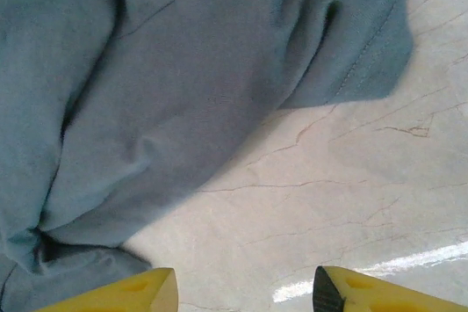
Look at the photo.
How far should you strafe to line up with the grey cloth at pixel (124,65)?
[A] right: 66 mm [B] left: 66 mm
B
The grey cloth at pixel (124,65): how far in front of the fingers, along the direction the hand points?
[A] 186 mm [B] 125 mm [C] 275 mm [D] 408 mm
B
